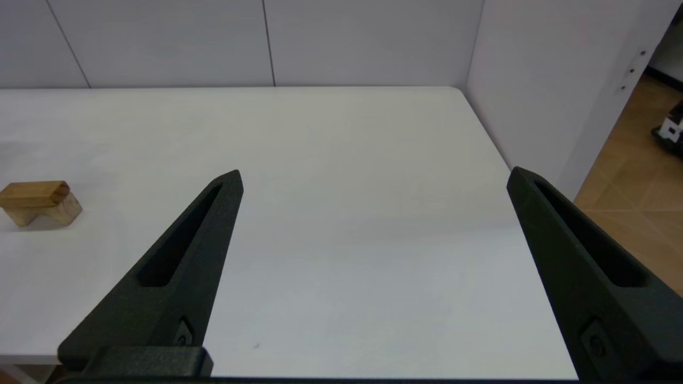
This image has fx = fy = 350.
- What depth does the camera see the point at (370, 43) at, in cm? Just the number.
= 62
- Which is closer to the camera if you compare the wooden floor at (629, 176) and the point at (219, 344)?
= point at (219, 344)
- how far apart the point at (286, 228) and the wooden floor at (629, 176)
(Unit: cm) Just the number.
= 214
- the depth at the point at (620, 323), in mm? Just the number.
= 69
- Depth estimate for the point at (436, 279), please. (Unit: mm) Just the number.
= 321
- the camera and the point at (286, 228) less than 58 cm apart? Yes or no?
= Yes.
